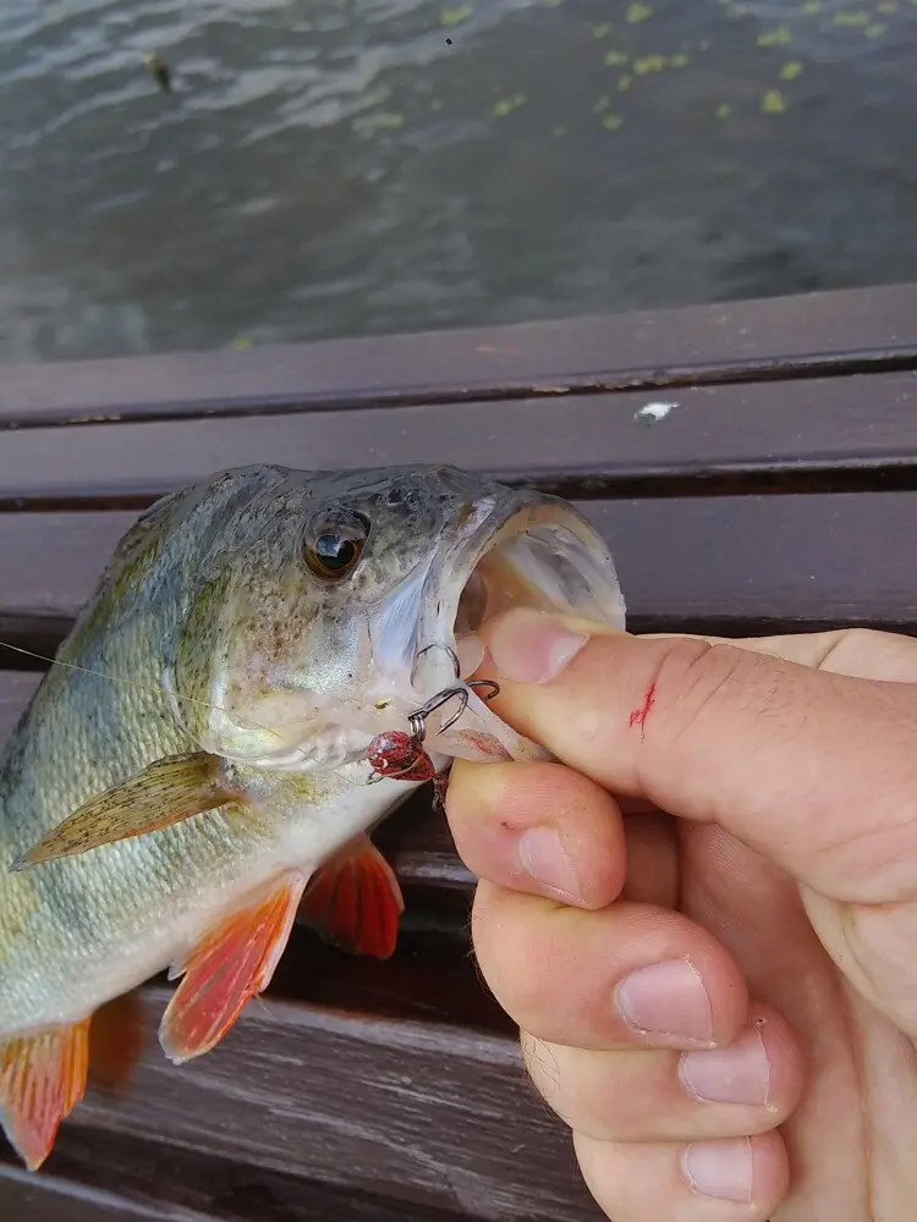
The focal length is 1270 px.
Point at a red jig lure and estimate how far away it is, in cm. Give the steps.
Location: (405, 763)
Endpoints: (373, 739), (445, 792)
Size in the image = sqrt((445 - 373)^2 + (792 - 739)^2) = 89 px
Actual size ≈ 1.3 cm
Depth = focal length * actual size / size in the image = 1270 * 1.3 / 89 = 18.6 cm
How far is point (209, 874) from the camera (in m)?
0.239
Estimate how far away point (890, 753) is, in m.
0.154
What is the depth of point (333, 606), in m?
0.199
